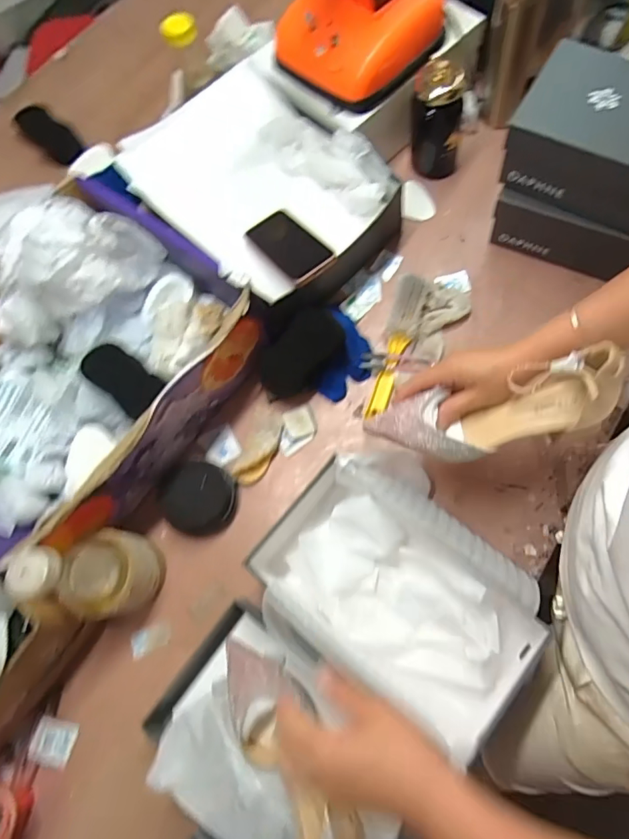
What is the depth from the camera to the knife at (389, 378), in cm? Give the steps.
Edge pixels: (402, 335), (371, 421)
Actual size across the view ≈ 12.6 cm
Size in the image = sqrt((402 - 371)^2 + (421 - 335)^2) = 91 px
Focal length ≈ 490 px
Distance = focal length * actual size / size in the image = 490 * 12.6 / 91 = 67.8 cm
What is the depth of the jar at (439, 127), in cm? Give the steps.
Edge pixels: (443, 58), (428, 180)
Actual size across the view ≈ 18.6 cm
Size in the image = sqrt((443 - 428)^2 + (180 - 58)^2) = 123 px
Distance = focal length * actual size / size in the image = 490 * 18.6 / 123 = 74.1 cm
